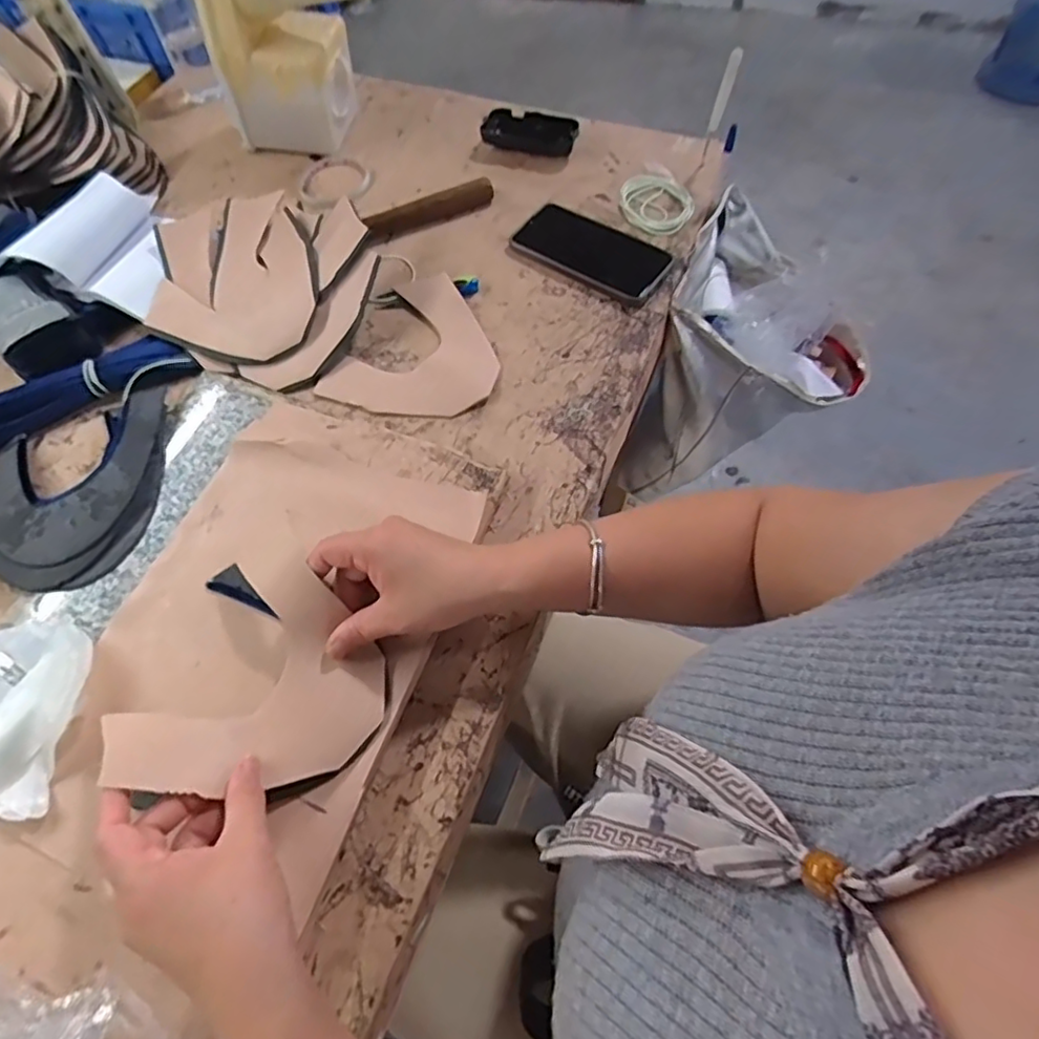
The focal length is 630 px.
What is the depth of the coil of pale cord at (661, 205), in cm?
67.7
